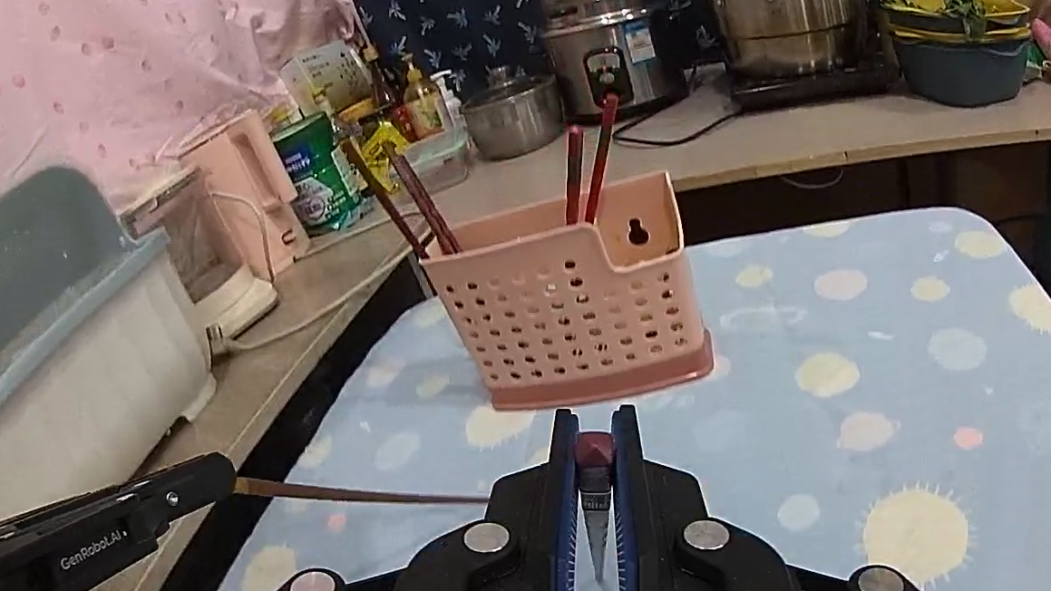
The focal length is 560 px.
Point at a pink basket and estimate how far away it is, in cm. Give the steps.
Position in the image: (559, 312)
Opposite edges: (458, 331), (690, 272)
Size in the image = √((690 − 458)² + (331 − 272)²) = 239 px
Actual size ≈ 18.0 cm
Depth = focal length × actual size ÷ size in the image = 560 × 18.0 ÷ 239 = 42.2 cm
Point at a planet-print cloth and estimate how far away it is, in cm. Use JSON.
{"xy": [898, 402], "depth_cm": 32.9}
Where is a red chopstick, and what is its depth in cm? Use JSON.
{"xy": [575, 131], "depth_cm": 31.3}
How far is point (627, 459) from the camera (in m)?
0.099
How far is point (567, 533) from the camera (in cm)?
8.1
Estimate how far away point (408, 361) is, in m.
0.562
